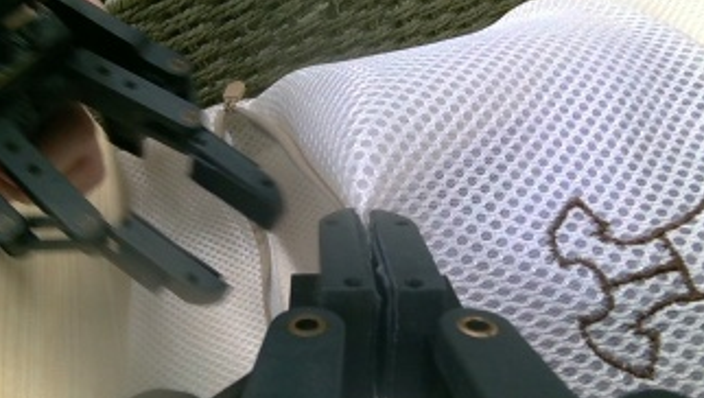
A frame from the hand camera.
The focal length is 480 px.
Could you check if the spot at (55, 200) is closer to the camera than 3.8 inches? (Y/N)

N

Let me know the depth of the spot at (370, 14). Report lengths in inches. No need to be exact.

11 inches

At what distance from the camera does the spot at (322, 324) appear, in inches? No need to be exact.

3 inches

Depth-wise, the spot at (541, 248) or the spot at (455, 73): which comes first?

The spot at (541, 248)

Is distance camera to the spot at (9, 127) smaller than 2 inches? (Y/N)

N

distance camera the spot at (407, 213)
Report lengths in inches. No need to be exact.

5 inches

